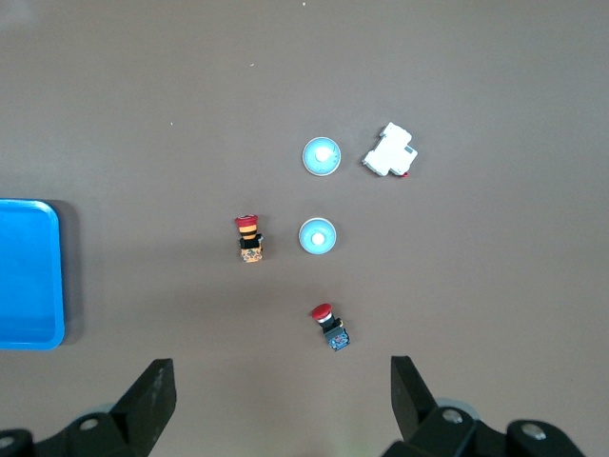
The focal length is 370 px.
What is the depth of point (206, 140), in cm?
62.4
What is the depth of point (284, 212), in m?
0.641
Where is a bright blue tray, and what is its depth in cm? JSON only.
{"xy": [32, 324], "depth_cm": 66.3}
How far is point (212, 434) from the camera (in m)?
0.698
